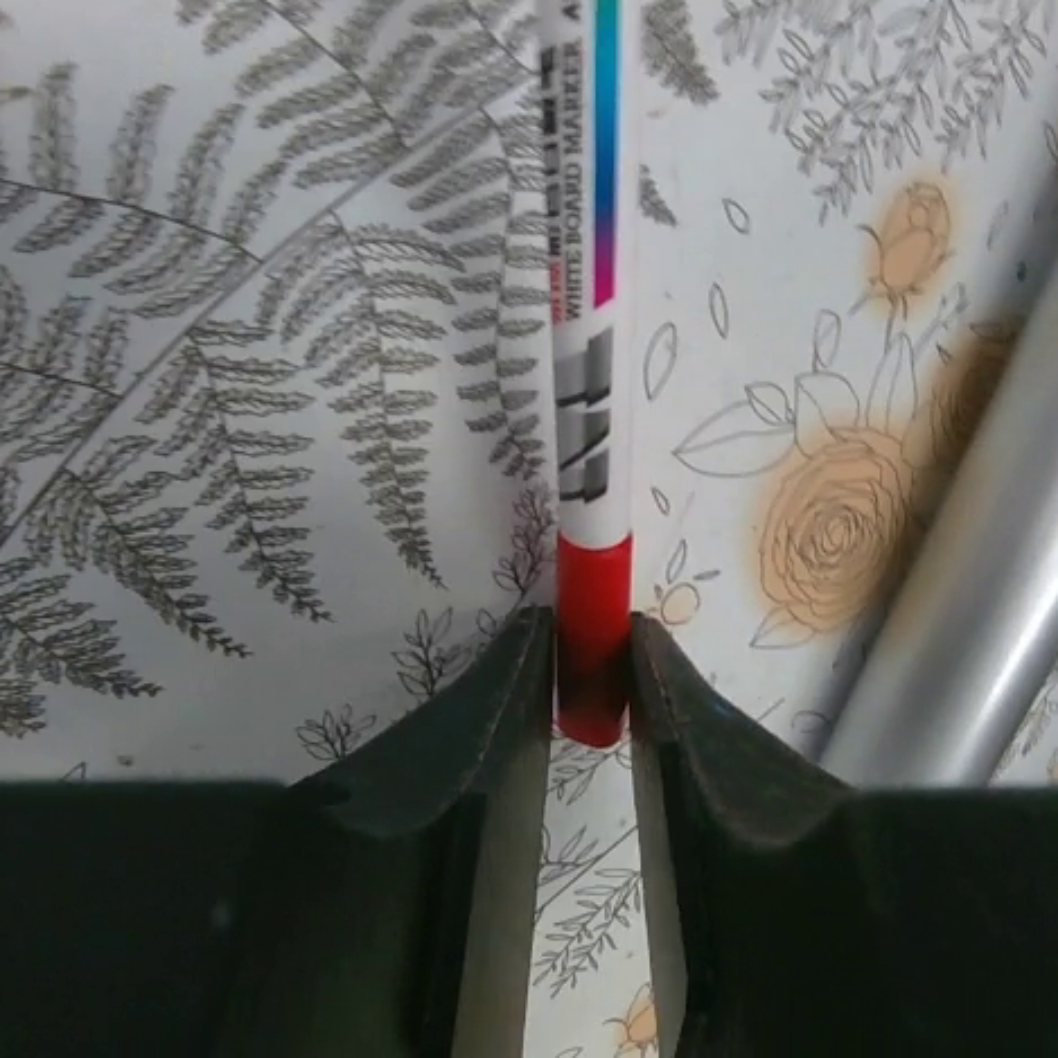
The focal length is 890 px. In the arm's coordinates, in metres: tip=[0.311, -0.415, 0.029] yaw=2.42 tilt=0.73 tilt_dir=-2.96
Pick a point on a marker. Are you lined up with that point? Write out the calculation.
Marker: at (592, 19)
Spot straight below the gripper: (571, 618)
Offset right in the image ≈ -0.019 m (measured in the arm's xy plane; from this camera angle, the point appears right of the landing spot)
Offset up in the image ≈ 0.083 m
Image right, in the arm's axes = (cos(yaw), sin(yaw)) = (cos(2.42), sin(2.42)) = (-0.751, 0.661)
Image up, in the arm's axes = (-sin(yaw), cos(yaw)) = (-0.661, -0.751)
Move = offset right · image right + offset up · image up = -0.019 · (-0.751, 0.661) + 0.083 · (-0.661, -0.751) = (-0.041, -0.075) m
Goal = tip + move = (0.311, -0.415) + (-0.041, -0.075) = (0.270, -0.490) m
Length of the move = √((-0.041)² + (-0.075)²) = 0.085 m
Lined up (within 0.02 m)? 0.085 ≥ 0.02, so no
